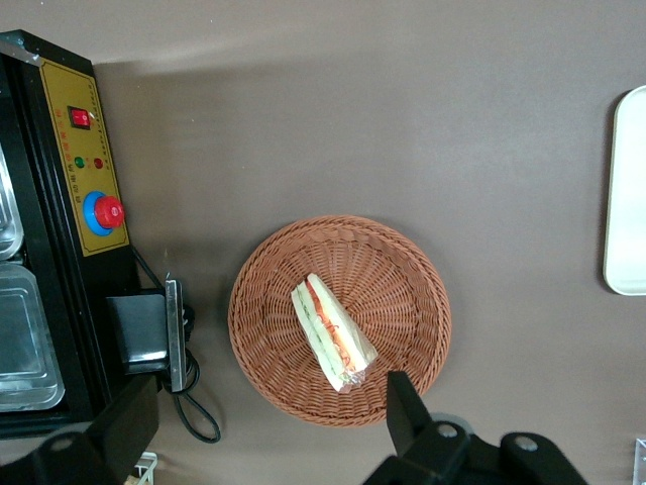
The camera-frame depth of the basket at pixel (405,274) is 53.3cm.
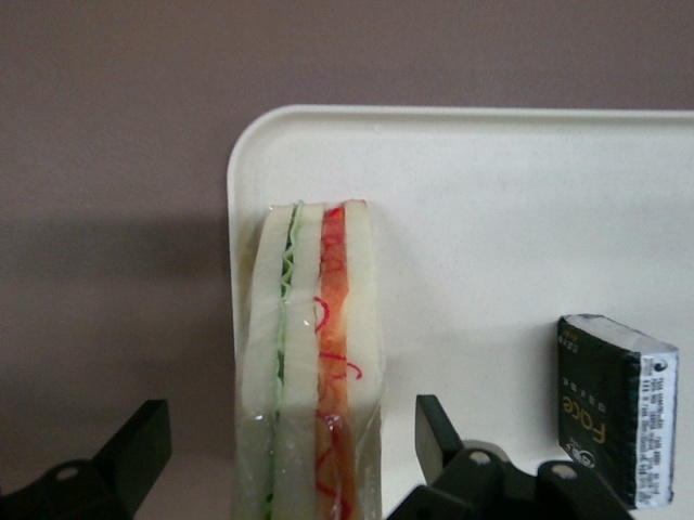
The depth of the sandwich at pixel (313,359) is 13.5cm.
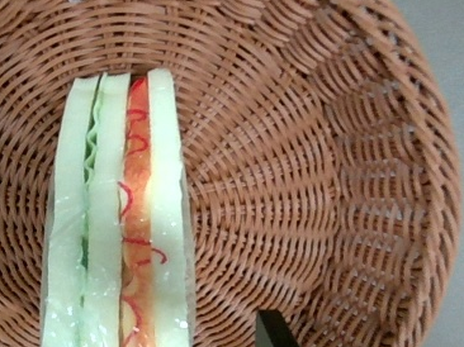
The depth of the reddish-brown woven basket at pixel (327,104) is 24.9cm.
